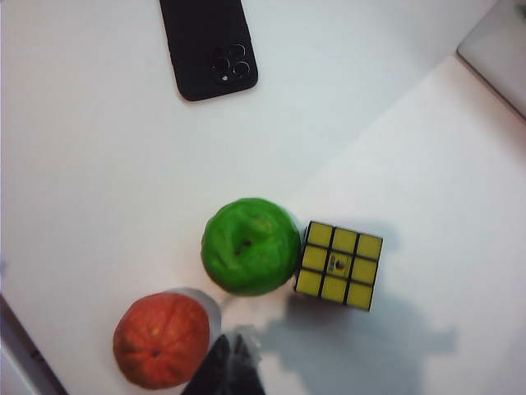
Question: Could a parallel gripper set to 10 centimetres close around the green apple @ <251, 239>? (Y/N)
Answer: Y

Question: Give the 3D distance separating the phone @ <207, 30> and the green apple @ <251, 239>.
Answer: 22.2 centimetres

